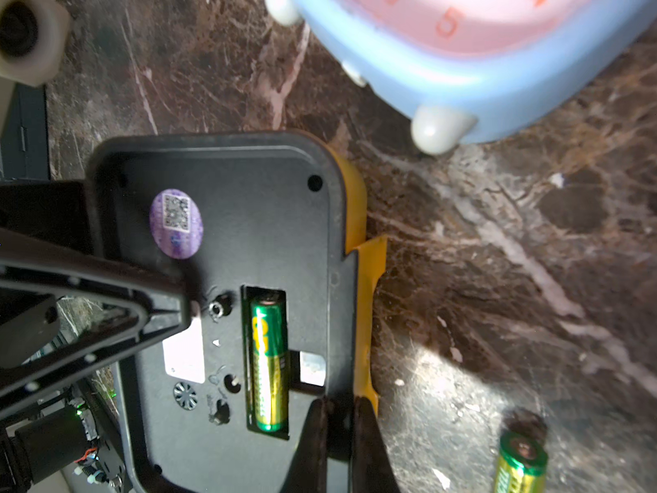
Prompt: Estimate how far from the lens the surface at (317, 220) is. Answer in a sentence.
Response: The depth of the surface at (317, 220) is 0.094m.

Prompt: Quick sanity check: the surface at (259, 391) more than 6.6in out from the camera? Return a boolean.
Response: False

